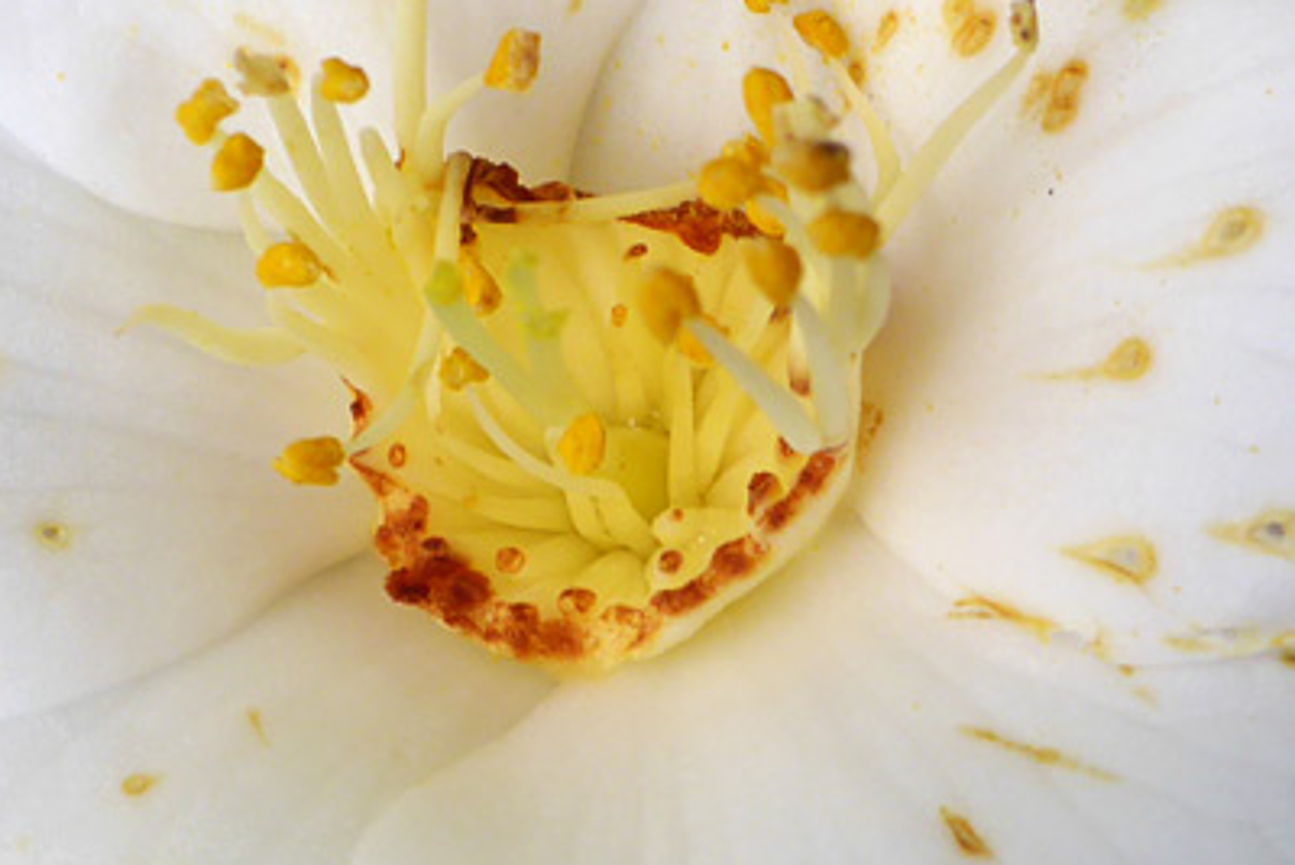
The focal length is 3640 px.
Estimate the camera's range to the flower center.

Its depth is about 4.8 in.

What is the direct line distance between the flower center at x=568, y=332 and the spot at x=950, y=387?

The distance is about 0.6 in.

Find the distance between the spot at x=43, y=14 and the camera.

Maybe 4.5 in.

